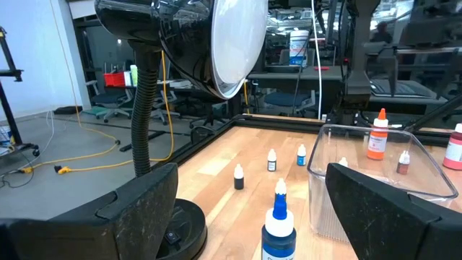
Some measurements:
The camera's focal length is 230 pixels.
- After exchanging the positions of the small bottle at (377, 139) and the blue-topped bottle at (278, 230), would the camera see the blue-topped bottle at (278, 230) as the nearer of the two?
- No
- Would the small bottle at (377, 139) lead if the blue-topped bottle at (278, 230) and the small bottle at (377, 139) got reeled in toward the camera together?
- No
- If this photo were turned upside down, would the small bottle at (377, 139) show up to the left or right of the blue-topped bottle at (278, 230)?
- Left
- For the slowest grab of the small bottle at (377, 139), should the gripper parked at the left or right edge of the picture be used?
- Left
